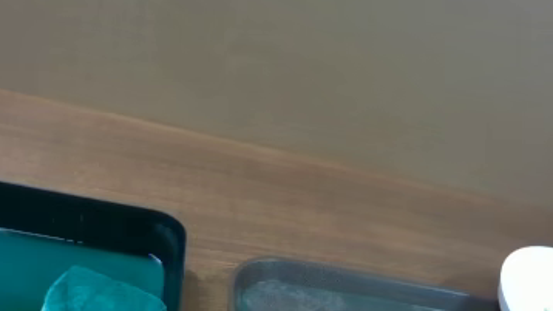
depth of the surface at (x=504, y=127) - 26 in
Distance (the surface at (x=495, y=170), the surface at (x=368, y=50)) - 10 in
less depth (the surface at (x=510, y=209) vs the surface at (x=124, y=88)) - The surface at (x=124, y=88)
